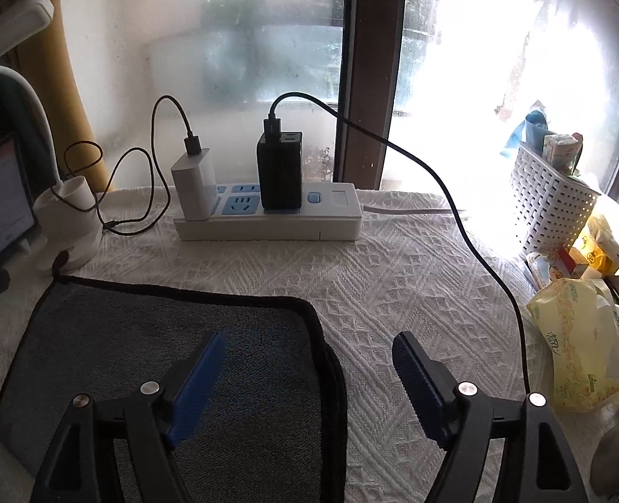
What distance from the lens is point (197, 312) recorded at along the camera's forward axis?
189mm

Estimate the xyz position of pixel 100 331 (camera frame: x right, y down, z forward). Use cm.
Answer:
(-17.4, 6.5, 16.4)

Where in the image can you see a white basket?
(550, 204)

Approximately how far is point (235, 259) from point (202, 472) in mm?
181

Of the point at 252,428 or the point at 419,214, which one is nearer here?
the point at 252,428

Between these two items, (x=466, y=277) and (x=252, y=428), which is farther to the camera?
(x=466, y=277)

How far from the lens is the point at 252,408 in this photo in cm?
13.9

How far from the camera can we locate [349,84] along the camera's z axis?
324 millimetres

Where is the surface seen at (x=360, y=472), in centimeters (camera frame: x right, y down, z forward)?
(3.1, 12.9, 11.5)

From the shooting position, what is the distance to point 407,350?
9.6cm

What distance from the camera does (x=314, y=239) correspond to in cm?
26.2

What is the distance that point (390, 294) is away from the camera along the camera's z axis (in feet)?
0.708

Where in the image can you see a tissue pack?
(581, 347)

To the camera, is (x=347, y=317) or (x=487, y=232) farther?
(x=487, y=232)

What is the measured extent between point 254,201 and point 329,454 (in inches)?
9.17

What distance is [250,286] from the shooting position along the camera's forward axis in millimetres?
219

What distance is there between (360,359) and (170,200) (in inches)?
11.57

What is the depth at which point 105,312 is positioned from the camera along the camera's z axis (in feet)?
0.585

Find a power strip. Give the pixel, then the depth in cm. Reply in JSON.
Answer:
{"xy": [269, 221], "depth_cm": 25.0}

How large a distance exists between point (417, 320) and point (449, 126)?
0.351 meters
